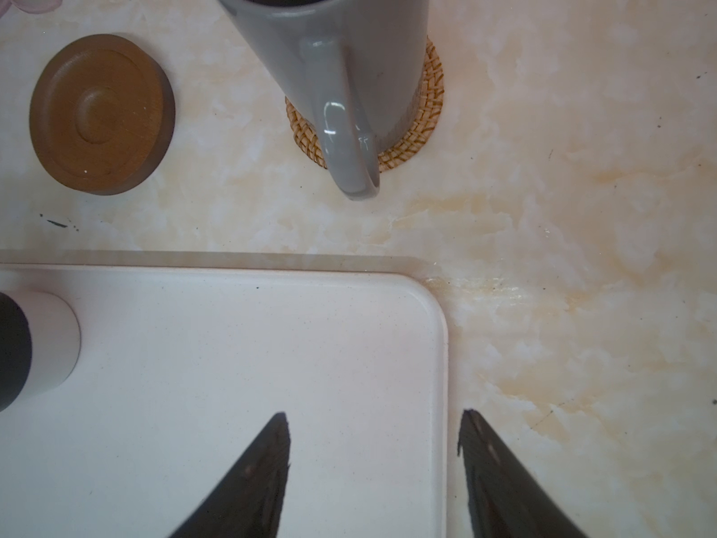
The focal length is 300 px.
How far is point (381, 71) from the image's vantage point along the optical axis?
0.383 ft

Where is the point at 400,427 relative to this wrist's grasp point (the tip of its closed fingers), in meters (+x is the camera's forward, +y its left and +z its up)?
(0.097, -0.023, -0.047)

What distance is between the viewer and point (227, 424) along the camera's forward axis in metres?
0.213

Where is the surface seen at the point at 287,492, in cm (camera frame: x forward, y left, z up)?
(20.5, 4.6, -13.6)

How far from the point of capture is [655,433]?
0.559 ft

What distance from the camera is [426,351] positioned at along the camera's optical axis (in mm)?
190

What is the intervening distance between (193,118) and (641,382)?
0.336 metres

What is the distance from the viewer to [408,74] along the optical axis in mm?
134

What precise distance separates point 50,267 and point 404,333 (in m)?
0.257

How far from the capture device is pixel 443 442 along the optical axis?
0.183 m

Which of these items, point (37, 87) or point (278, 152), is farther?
point (37, 87)

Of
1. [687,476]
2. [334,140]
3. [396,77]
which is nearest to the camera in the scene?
[334,140]

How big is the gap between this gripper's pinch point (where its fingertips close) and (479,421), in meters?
0.033

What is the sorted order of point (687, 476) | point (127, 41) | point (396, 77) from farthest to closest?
point (127, 41) → point (687, 476) → point (396, 77)

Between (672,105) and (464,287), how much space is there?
6.39 inches

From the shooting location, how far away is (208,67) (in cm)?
22.2

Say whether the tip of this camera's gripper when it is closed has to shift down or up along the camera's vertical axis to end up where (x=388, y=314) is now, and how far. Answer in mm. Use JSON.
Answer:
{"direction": "up", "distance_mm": 20}

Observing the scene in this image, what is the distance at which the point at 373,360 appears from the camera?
196mm

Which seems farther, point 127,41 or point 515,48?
point 127,41

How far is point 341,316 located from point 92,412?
0.637ft

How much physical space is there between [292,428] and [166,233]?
0.515 ft

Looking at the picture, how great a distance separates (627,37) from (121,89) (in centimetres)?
34.4

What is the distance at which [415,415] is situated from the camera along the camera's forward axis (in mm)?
191

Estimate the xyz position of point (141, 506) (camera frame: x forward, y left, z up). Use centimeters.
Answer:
(22.3, 14.9, -15.3)

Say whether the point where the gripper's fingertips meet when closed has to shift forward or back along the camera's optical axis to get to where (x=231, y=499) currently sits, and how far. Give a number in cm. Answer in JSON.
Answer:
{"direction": "back", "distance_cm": 3.1}

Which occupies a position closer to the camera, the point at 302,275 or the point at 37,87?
the point at 302,275

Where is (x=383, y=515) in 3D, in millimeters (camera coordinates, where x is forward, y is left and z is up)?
(194, -17, -144)
